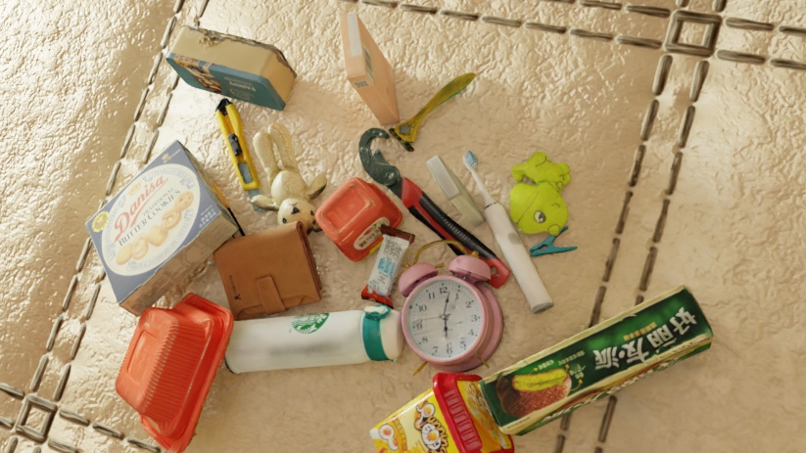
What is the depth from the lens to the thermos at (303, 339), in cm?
110.2
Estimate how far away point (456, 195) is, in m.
1.05
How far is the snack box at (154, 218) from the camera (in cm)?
120.6
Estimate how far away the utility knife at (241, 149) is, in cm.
123.9
